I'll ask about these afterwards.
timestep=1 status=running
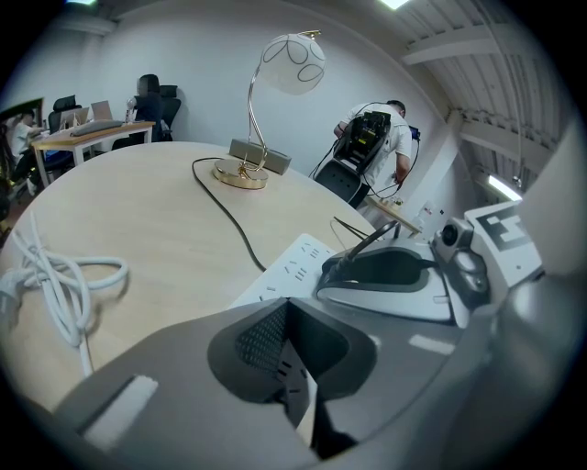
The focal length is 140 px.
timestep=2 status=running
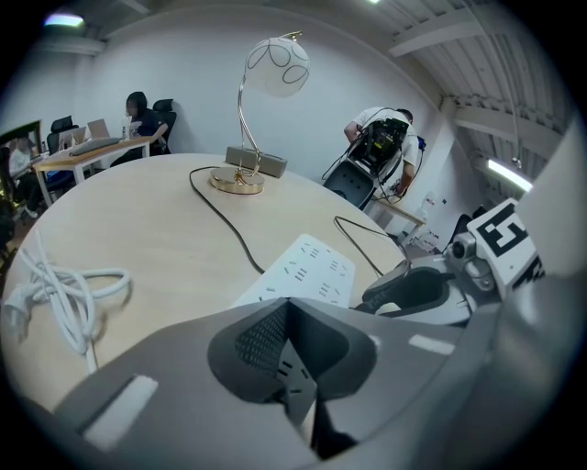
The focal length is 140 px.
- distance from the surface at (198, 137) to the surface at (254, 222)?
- roughly 1826 millimetres
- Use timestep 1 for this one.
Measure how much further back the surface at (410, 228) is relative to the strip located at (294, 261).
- roughly 1235 millimetres
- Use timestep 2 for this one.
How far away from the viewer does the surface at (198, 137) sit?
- roughly 1253 millimetres
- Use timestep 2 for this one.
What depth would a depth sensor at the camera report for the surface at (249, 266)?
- roughly 154 millimetres
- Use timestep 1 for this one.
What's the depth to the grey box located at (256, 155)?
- roughly 483 millimetres
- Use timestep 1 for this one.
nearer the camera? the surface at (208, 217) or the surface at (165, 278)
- the surface at (165, 278)
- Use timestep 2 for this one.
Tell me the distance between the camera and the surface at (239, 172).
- roughly 330 millimetres
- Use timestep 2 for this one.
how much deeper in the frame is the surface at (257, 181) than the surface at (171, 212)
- roughly 157 millimetres
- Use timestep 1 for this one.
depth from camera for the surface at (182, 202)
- roughly 188 millimetres
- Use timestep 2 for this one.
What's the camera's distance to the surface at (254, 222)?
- roughly 227 millimetres
